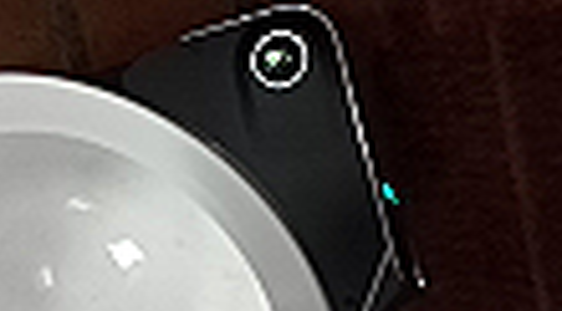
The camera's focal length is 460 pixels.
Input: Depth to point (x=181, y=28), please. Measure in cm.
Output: about 80.0 cm
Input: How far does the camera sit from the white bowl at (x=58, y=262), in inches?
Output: about 6.1 in
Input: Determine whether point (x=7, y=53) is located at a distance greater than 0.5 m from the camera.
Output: yes
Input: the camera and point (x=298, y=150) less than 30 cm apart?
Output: no
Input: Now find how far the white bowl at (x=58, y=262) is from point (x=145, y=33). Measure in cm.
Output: about 71.8 cm
